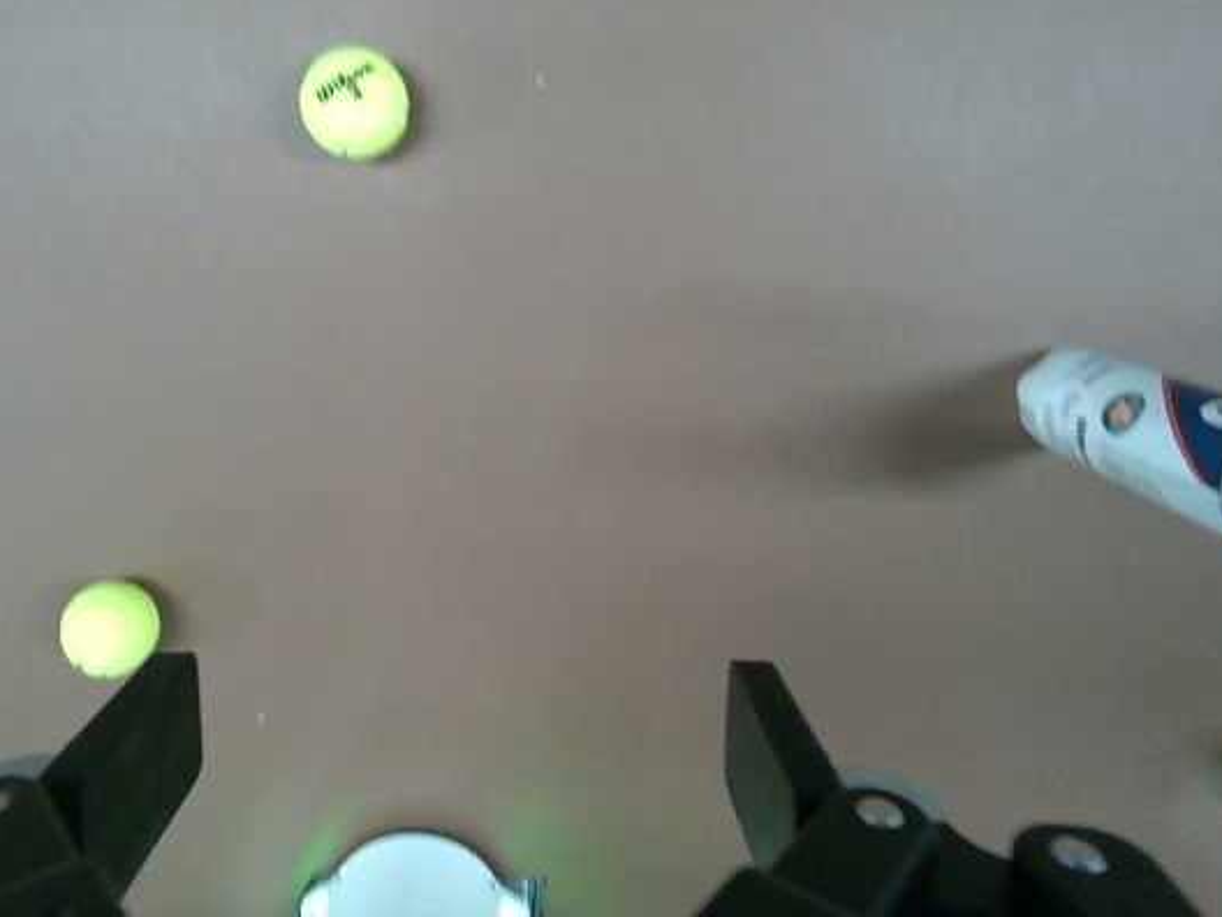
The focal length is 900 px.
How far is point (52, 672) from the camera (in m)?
0.70
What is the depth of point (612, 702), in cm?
71.0
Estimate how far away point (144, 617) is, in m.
0.66
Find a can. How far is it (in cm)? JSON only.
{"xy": [1174, 441], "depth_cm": 49.6}
